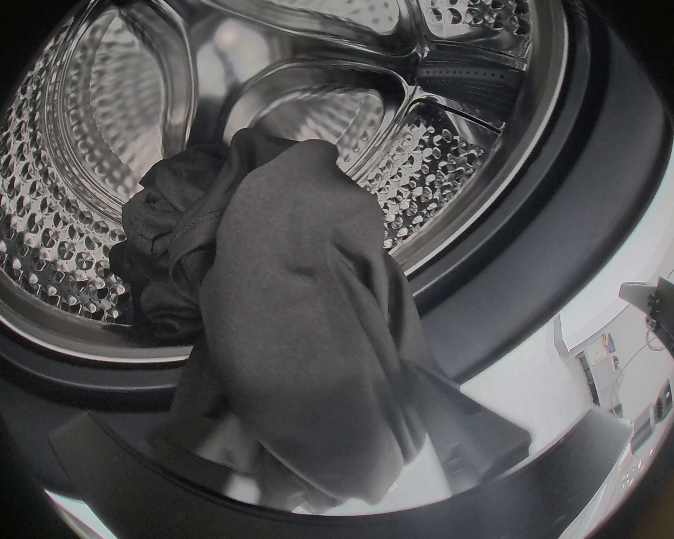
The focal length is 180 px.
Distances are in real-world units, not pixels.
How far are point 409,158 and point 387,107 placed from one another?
9.4cm

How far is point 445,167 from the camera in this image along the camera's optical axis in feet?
0.649

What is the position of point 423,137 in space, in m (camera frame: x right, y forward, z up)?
(0.127, 0.215, 0.192)

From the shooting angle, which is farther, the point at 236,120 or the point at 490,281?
the point at 236,120

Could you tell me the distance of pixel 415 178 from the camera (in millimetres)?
232

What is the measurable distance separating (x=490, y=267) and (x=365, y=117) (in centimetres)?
28.4

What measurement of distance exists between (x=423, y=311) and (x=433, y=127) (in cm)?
25.9

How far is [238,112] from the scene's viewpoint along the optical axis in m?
0.136

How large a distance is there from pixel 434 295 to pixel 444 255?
27 millimetres

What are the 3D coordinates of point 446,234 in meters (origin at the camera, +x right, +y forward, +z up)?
(0.074, 0.110, 0.023)

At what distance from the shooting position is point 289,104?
0.165m

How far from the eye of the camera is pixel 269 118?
165mm

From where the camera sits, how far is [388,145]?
260 millimetres

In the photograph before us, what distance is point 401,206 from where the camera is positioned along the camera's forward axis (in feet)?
0.805

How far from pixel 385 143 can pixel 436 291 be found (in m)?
0.275

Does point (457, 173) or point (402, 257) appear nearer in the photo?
point (402, 257)

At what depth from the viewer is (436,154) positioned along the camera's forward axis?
0.204 m

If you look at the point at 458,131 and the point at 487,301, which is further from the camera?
the point at 458,131

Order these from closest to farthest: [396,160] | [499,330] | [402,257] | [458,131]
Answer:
[499,330] → [402,257] → [458,131] → [396,160]

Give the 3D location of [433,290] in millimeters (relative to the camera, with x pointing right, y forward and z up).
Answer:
(62, 107, -13)

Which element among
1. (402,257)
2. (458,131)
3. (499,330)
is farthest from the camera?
(458,131)

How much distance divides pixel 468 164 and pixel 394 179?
109 mm

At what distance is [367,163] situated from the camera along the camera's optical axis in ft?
0.941
